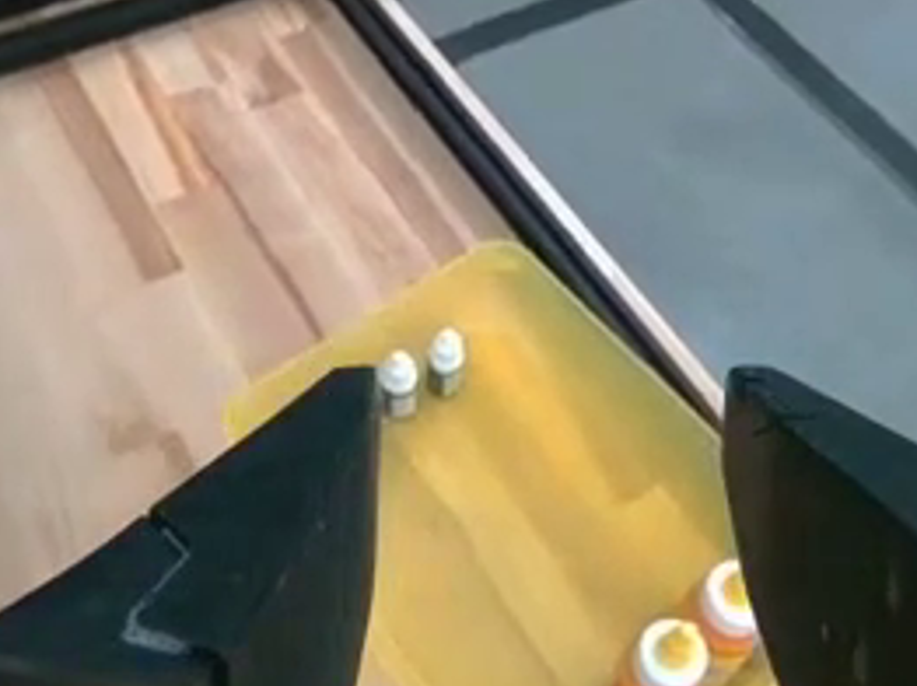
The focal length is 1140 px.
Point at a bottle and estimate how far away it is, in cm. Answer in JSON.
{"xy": [726, 638], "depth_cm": 45.8}
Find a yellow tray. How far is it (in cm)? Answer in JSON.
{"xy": [554, 516], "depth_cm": 58.2}
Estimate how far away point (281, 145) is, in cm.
73.1
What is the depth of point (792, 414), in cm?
9.8
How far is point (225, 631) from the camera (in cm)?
6.1
